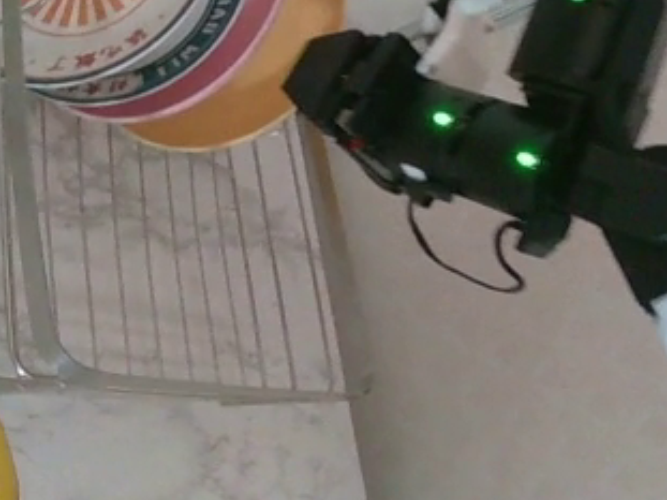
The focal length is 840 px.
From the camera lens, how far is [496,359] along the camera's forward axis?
81.6 centimetres

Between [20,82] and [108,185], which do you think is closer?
[20,82]

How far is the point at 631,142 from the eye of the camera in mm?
410

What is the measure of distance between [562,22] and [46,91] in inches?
11.69

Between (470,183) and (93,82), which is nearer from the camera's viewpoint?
(470,183)

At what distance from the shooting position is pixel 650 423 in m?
0.735

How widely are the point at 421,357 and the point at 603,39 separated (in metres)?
0.505

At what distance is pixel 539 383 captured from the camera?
79.1 centimetres

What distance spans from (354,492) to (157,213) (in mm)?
321

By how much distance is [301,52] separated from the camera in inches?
20.73

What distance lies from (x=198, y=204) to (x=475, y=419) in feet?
1.110

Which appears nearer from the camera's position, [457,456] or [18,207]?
[18,207]

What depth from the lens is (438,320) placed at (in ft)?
2.801

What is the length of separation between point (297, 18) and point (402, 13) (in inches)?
15.46

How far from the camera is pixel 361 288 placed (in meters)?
0.906

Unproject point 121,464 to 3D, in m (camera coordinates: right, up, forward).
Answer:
(-0.134, -0.135, 0.540)

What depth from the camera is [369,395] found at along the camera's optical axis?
877 millimetres

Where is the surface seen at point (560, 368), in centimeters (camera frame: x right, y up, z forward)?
(21.1, -10.9, 78.3)

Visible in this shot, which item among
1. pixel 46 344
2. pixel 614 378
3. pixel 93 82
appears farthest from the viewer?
pixel 614 378

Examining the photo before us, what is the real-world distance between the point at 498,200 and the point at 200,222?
0.337 meters

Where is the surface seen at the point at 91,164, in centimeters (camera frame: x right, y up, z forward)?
(-17.4, 6.2, 60.3)

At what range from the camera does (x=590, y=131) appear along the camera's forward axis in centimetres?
40.2

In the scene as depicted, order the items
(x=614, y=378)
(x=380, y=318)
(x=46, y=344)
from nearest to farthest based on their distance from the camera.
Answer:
1. (x=46, y=344)
2. (x=614, y=378)
3. (x=380, y=318)
